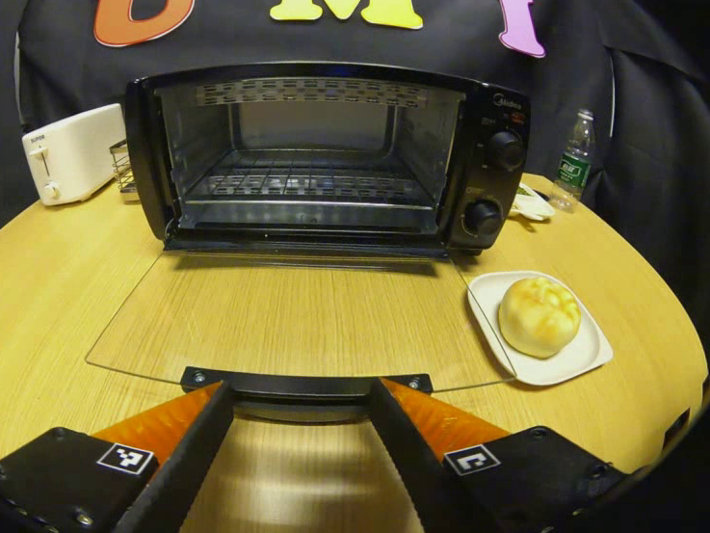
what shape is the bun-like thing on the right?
it's round, like a slightly squashed ball.
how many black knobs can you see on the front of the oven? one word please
two
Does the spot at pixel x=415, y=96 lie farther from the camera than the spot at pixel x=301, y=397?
yes
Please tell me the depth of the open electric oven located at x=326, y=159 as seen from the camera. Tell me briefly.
Looking through the camera, the open electric oven located at x=326, y=159 is about 0.396 m away.
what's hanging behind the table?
there's a black cloth backdrop with colorful cut-out letters on it.
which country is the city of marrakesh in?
marrakesh is in morocco.
